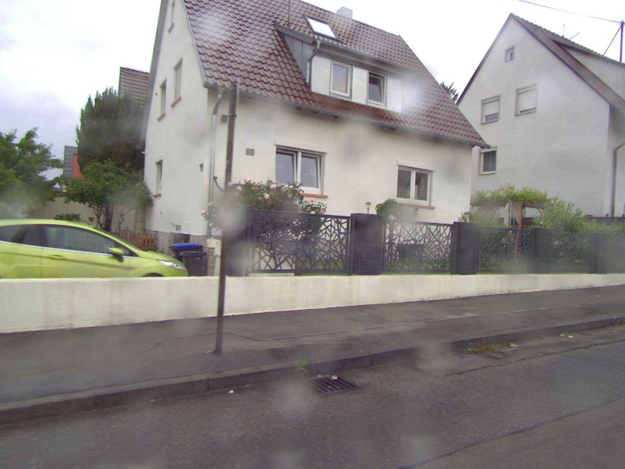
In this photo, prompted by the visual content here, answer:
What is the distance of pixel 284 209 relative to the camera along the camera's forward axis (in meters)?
8.04

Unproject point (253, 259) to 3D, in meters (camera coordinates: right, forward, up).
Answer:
(-1.06, 7.24, -0.43)

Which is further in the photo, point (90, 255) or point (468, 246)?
point (468, 246)

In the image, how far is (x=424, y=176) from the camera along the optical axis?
14.5 metres

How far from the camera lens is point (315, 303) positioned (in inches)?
283

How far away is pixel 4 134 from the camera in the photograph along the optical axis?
1480 centimetres

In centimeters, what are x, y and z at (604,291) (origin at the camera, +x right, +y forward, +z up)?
(691, 1020, -130)

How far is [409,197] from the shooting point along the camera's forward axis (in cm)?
1401

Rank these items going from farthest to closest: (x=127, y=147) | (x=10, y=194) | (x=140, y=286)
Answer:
1. (x=127, y=147)
2. (x=10, y=194)
3. (x=140, y=286)

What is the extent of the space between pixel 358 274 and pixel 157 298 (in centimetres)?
361

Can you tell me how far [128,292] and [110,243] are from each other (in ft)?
5.77

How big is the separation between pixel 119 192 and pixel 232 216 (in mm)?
10703

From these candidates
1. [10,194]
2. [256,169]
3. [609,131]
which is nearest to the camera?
[256,169]

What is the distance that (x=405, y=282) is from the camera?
8.27 meters

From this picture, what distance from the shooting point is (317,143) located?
38.8ft

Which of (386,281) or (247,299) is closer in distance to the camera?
(247,299)

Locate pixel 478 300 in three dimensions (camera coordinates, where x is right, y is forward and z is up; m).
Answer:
(3.63, 9.24, -1.38)

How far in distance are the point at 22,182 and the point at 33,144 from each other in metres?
1.48

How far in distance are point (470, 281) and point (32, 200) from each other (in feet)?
50.7

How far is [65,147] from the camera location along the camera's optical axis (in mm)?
58634

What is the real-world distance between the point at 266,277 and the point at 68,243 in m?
3.35

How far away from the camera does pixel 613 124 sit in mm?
19515

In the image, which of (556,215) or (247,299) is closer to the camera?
(247,299)
